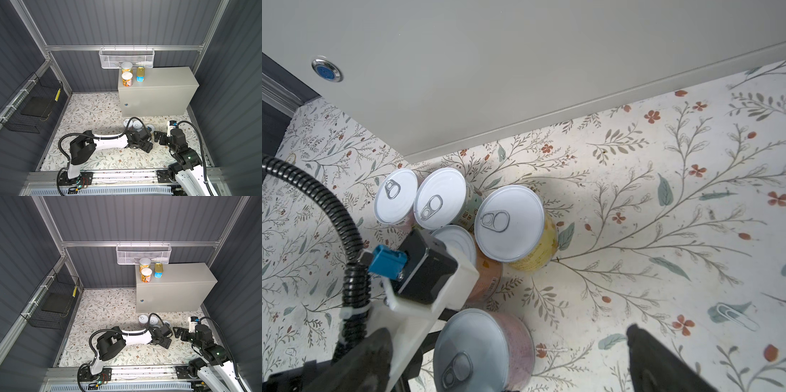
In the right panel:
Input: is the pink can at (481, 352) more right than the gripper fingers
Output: no
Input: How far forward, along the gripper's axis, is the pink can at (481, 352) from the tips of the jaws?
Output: 68 mm
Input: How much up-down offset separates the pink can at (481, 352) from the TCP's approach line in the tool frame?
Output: 110 mm down
